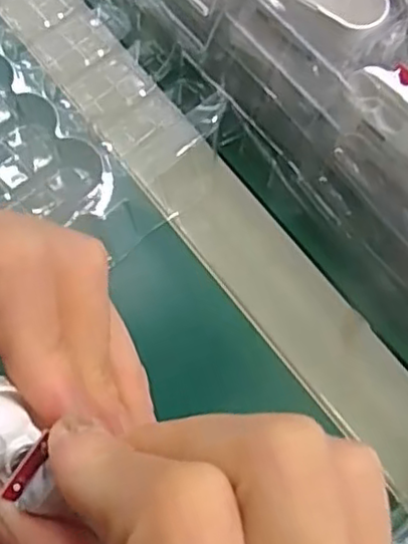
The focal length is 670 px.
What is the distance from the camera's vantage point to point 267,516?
0.10m

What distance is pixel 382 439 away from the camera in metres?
0.30

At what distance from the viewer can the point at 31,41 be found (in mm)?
331

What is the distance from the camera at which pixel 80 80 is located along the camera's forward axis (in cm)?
32.9

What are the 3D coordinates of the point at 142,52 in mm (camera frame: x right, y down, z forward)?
(-33, -116, 345)

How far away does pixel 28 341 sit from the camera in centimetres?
13.8

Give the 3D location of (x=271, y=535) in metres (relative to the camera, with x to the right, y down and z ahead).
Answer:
(0.010, 0.038, 0.101)

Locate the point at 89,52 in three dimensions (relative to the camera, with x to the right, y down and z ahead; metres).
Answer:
(-0.058, -0.112, 0.332)

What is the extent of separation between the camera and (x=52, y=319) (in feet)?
0.47

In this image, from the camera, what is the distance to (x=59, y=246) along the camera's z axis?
0.15 metres

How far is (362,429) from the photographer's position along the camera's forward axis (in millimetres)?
298

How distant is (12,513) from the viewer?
0.430 ft
